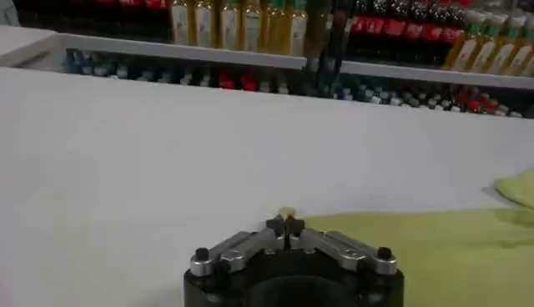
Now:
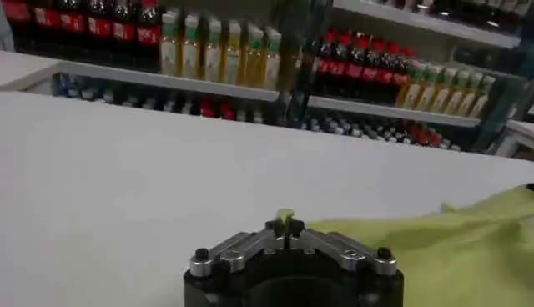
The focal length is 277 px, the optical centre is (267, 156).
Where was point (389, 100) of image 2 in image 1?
[436, 61]
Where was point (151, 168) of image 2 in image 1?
[146, 160]
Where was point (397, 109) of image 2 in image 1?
[446, 72]
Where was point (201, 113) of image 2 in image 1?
[220, 86]
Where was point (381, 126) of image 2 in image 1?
[424, 93]
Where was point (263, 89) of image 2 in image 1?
[288, 56]
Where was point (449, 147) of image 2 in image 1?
[507, 114]
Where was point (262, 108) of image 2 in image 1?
[288, 77]
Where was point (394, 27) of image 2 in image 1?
out of view
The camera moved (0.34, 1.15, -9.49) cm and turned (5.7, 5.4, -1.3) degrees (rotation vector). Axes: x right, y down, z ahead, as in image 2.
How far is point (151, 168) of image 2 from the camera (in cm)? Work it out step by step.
Same point in image 1: (146, 160)
Lens distortion: small
Corrected for the turn = (146, 160) rotated by (-5.7, -5.4, 1.3) degrees = (112, 185)
Disparity in x = 112 - 151 = -39 px
Pixels from centre = 112 - 267 = -155 px
Depth = (focal length × move right - pixels from centre × move ahead) / disparity = (277 × 0.34 - (-155) × (-9.49)) / (-39) = (94.18 - 1470.95) / (-39) = -1376.77 / (-39) = 35.3 cm
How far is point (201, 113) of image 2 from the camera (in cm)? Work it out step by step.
Same point in image 1: (220, 86)
Lens distortion: small
Corrected for the turn = (220, 86) rotated by (-5.7, -5.4, 1.3) degrees = (195, 112)
Disparity in x = 195 - 201 = -6 px, too small to triangulate
Depth by eye ≈ 106.1 cm
